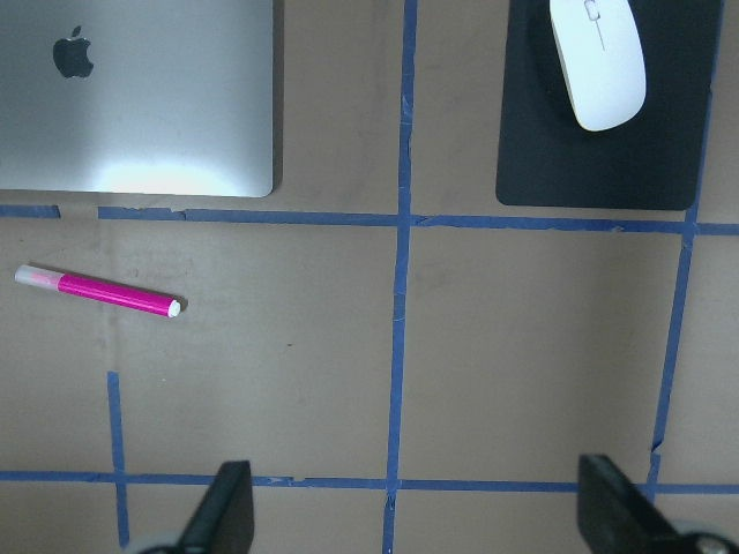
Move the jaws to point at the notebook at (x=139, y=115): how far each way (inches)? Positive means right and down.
[-7.6, -6.0]
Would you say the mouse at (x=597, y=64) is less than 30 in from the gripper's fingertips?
yep
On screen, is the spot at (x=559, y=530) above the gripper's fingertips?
nope
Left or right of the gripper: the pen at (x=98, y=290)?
left
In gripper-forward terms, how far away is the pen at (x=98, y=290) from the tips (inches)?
11.1
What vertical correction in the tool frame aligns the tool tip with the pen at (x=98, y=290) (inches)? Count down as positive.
-0.6
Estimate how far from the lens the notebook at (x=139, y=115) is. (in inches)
16.4
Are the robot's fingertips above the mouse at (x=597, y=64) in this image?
nope
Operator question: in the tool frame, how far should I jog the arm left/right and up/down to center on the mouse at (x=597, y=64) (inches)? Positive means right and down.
[6.1, -7.4]
